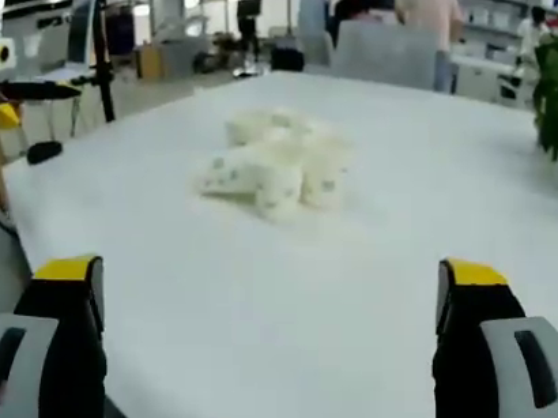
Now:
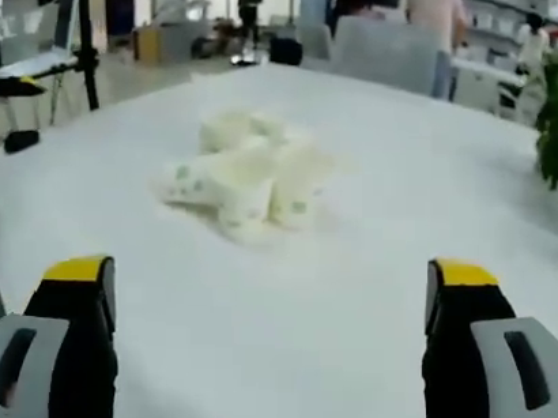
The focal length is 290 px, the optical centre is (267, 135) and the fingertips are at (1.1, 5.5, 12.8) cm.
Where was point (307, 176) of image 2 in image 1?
[333, 158]
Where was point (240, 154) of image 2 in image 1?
[267, 144]
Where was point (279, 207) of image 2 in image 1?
[310, 188]
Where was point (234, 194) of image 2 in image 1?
[273, 173]
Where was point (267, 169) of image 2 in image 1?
[296, 154]
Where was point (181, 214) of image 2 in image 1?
[217, 203]
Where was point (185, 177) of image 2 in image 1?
[221, 167]
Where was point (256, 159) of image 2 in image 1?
[285, 146]
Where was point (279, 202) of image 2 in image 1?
[310, 183]
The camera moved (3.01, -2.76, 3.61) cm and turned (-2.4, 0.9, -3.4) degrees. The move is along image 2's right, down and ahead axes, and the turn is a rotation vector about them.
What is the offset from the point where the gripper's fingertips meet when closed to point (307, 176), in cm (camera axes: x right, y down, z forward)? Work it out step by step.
In image 1: (333, 158)
Lens distortion: small
Without the rotation = (333, 158) rotated by (2.4, -0.9, 3.4) degrees = (327, 149)
Parallax in y = 149 - 176 = -27 px
Pixels from centre = 149 - 135 = 14 px
Depth = (focal length · move down - pixels from centre · move ahead) / parallax = (290 · (-2.76) - 14 · 3.61) / (-27) = (-800.4 - 50.54) / (-27) = -850.94 / (-27) = 31.5 cm
Right of the camera = (x - centre x) · depth / focal length = (307 - 267) · 31.5 / 290 = 4.3 cm
Down from the camera = (y - centre y) · depth / focal length = (176 - 135) · 31.5 / 290 = 4.5 cm
Offset = (right, down, depth) - fingertips = (4.3, 4.5, 31.5) - (1.1, 5.5, 12.8) = (3.2, -1.0, 18.7) cm
Is that point where the fingertips would close? no
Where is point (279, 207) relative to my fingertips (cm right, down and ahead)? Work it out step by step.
In image 1: (310, 188)
Lens distortion: small
Without the rotation = (310, 188) rotated by (2.4, -0.9, 3.4) degrees = (302, 178)
Parallax in y = 178 - 207 = -29 px
Pixels from centre = 178 - 135 = 43 px
Depth = (focal length · move down - pixels from centre · move ahead) / parallax = (290 · (-2.76) - 43 · 3.61) / (-29) = (-800.4 - 155.23) / (-29) = -955.63 / (-29) = 33.0 cm
Right of the camera ≈ 1.4 cm
Down from the camera ≈ 8.4 cm
Offset = (right, down, depth) - fingertips = (1.4, 8.4, 33.0) - (1.1, 5.5, 12.8) = (0.3, 2.9, 20.2) cm
Is that point where the fingertips would close? no
